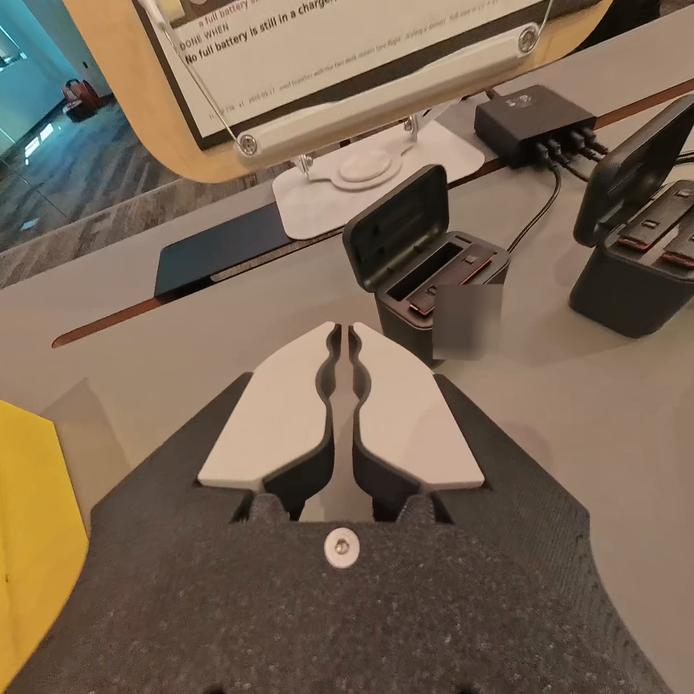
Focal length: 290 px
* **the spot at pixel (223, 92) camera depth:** 8 inches
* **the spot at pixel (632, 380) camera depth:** 6 inches
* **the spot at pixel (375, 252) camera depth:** 7 inches
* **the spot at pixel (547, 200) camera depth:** 10 inches
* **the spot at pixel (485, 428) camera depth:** 3 inches
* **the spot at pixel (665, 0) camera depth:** 78 inches
